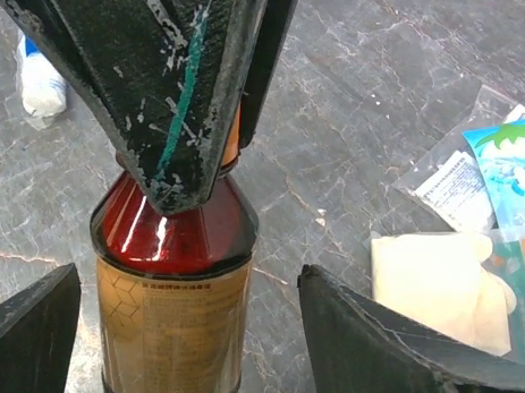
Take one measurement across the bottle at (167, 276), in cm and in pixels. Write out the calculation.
Real size ≈ 3.8 cm
Edges: (98, 282), (249, 270)
Size in pixels = sqrt((249 - 98)^2 + (282 - 270)^2) = 151 px
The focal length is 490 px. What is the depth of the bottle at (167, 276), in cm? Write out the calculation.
Distance from the camera = focal length * real size / size in pixels = 490 * 3.8 / 151 = 12.3 cm
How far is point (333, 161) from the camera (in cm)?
33.8
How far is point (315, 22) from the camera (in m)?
0.40
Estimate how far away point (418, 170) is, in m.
0.32
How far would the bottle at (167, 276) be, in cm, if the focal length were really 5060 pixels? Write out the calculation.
Distance from the camera = focal length * real size / size in pixels = 5060 * 3.8 / 151 = 127.3 cm
